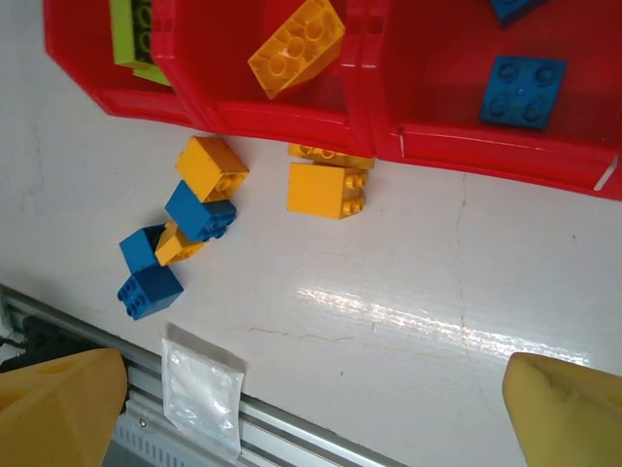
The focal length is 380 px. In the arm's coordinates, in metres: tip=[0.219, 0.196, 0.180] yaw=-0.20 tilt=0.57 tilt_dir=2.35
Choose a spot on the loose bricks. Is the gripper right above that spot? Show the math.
Loose bricks: at (199, 210)
Where the gripper would land: (438, 251)
Offset right in the image ≈ -0.168 m
Offset up in the image ≈ 0.019 m
Image right, in the arm's axes = (cos(yaw), sin(yaw)) = (cos(-0.20), sin(-0.20)) = (0.980, -0.199)
Image up, in the arm's axes = (-sin(yaw), cos(yaw)) = (0.199, 0.980)
Move = offset right · image right + offset up · image up = -0.168 · (0.980, -0.199) + 0.019 · (0.199, 0.980) = (-0.161, 0.052) m
New position = tip + move = (0.219, 0.196) + (-0.161, 0.052) = (0.058, 0.248) m
Distance to move = √((-0.161)² + 0.052²) = 0.169 m
Lined up (within 0.02 m)? 0.169 ≥ 0.02, so no
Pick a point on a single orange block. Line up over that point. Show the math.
Single orange block: at (326, 190)
Where the gripper would land: (438, 251)
Offset right in the image ≈ -0.063 m
Offset up in the image ≈ 0.037 m
Image right, in the arm's axes = (cos(yaw), sin(yaw)) = (cos(-0.20), sin(-0.20)) = (0.980, -0.199)
Image up, in the arm's axes = (-sin(yaw), cos(yaw)) = (0.199, 0.980)
Move = offset right · image right + offset up · image up = -0.063 · (0.980, -0.199) + 0.037 · (0.199, 0.980) = (-0.054, 0.049) m
New position = tip + move = (0.219, 0.196) + (-0.054, 0.049) = (0.165, 0.245) m
Distance to move = √((-0.054)² + 0.049²) = 0.073 m
Lined up before moving (within 0.02 m)? 0.073 ≥ 0.02, so no
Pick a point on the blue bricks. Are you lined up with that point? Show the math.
Blue bricks: at (525, 89)
Where the gripper would land: (438, 251)
Offset right in the image ≈ 0.041 m
Offset up in the image ≈ 0.090 m
Image right, in the arm's axes = (cos(yaw), sin(yaw)) = (cos(-0.20), sin(-0.20)) = (0.980, -0.199)
Image up, in the arm's axes = (-sin(yaw), cos(yaw)) = (0.199, 0.980)
Move = offset right · image right + offset up · image up = 0.041 · (0.980, -0.199) + 0.090 · (0.199, 0.980) = (0.058, 0.080) m
New position = tip + move = (0.219, 0.196) + (0.058, 0.080) = (0.277, 0.276) m
Distance to move = √(0.058² + 0.080²) = 0.099 m
Lined up (within 0.02 m)? 0.099 ≥ 0.02, so no
